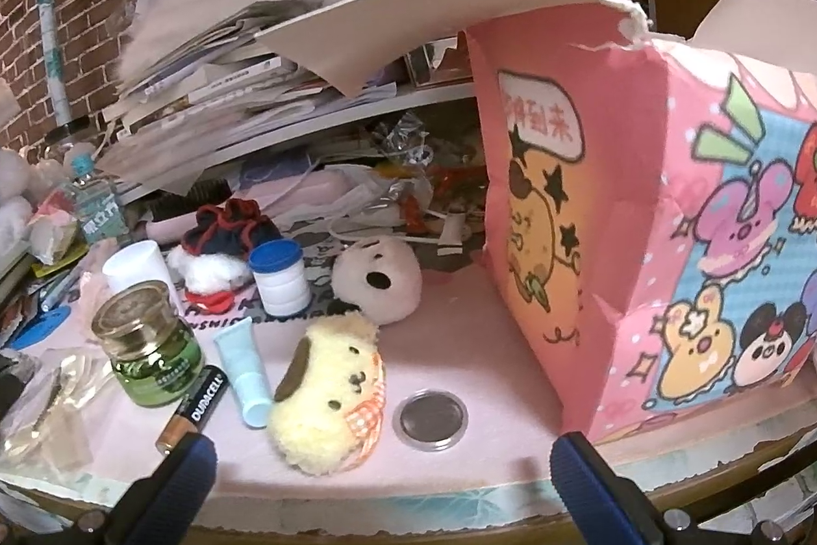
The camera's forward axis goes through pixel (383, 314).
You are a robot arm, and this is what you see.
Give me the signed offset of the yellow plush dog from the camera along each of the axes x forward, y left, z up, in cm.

14.1, 1.9, -2.6

